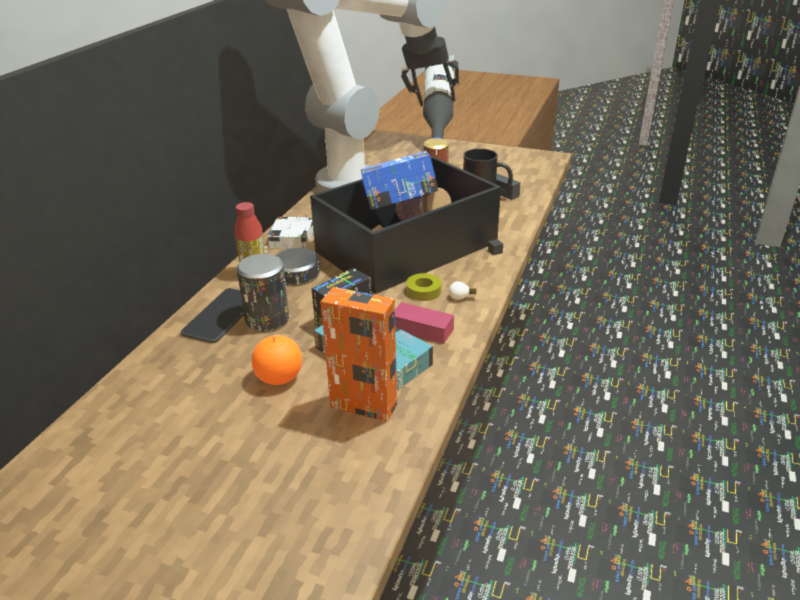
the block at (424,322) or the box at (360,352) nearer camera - The box
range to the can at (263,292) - 113.8 centimeters
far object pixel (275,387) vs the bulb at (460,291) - The bulb at (460,291)
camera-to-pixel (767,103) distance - 408.9 centimeters
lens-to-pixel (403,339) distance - 109.9 centimeters
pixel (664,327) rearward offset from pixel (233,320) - 109.1 centimeters
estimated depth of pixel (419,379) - 107.6 centimeters
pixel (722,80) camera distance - 443.6 centimeters
